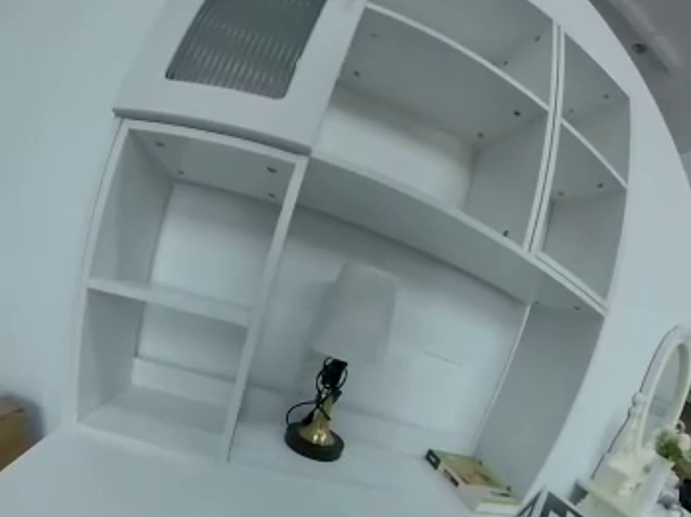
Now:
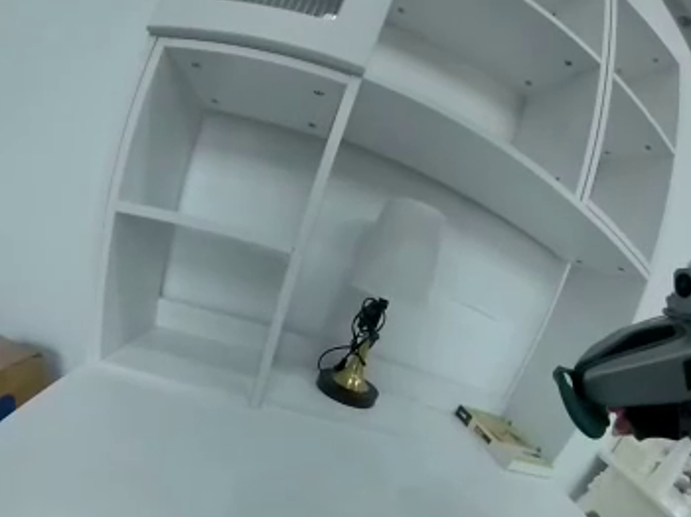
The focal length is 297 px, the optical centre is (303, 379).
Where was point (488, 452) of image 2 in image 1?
[457, 496]
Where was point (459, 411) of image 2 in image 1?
[428, 455]
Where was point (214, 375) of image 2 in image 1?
[184, 435]
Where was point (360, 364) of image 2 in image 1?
[325, 418]
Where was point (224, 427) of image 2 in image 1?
[191, 487]
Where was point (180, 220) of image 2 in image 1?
[148, 294]
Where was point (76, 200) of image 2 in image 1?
[55, 261]
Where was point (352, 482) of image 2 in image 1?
out of view
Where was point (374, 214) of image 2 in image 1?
[333, 275]
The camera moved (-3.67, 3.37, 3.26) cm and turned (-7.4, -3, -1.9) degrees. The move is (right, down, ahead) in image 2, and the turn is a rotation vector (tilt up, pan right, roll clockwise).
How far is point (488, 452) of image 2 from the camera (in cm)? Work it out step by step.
Same point in image 1: (457, 496)
Lens distortion: too large to triangulate
Depth by eye ~ 59.4 cm
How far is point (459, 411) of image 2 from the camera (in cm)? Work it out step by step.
Same point in image 1: (428, 455)
Lens distortion: too large to triangulate
Depth by eye ~ 73.9 cm
